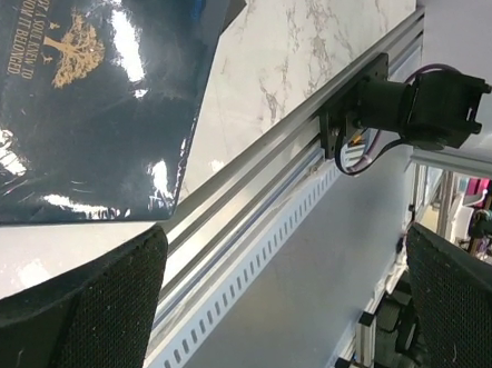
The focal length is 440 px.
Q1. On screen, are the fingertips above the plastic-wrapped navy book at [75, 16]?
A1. no

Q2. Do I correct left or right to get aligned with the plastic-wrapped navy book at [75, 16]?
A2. left

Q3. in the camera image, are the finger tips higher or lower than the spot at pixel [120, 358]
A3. higher

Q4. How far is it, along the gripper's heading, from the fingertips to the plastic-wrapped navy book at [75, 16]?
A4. ~83 millimetres

